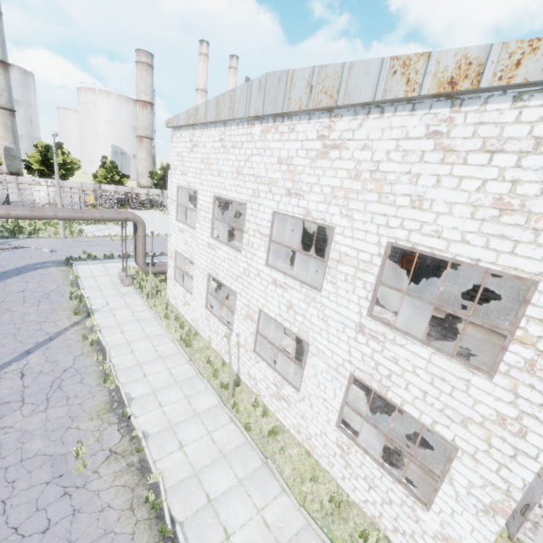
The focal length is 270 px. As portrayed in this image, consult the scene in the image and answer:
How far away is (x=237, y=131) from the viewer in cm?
1109

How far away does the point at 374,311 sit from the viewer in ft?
34.6

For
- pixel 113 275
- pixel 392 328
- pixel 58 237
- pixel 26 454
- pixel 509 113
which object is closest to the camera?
pixel 509 113

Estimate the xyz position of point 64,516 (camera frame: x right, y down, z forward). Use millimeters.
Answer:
(-5335, 6322, 7012)

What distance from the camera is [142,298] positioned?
1886 centimetres

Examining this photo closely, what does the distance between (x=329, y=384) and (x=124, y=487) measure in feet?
21.9

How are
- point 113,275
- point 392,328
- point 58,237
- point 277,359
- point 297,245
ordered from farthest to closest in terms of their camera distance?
point 58,237 → point 113,275 → point 297,245 → point 277,359 → point 392,328

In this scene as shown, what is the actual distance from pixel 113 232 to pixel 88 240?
4812mm

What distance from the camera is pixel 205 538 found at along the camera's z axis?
7.00m

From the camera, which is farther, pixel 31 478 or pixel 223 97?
pixel 223 97

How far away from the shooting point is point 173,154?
53.1 feet

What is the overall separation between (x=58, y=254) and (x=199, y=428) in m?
23.0

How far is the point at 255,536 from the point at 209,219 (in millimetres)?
11907

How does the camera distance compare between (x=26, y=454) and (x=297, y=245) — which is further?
(x=297, y=245)

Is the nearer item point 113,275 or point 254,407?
point 254,407

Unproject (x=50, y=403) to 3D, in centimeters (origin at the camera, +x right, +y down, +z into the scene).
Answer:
(-819, 489, 1005)

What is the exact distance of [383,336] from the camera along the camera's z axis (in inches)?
280

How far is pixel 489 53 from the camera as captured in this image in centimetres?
476

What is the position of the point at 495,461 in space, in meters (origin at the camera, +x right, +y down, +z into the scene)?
(4.55, 3.88, 5.53)

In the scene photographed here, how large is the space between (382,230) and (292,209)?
329 centimetres

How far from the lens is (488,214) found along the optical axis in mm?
5227

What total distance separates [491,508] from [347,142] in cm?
896

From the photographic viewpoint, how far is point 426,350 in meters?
6.34
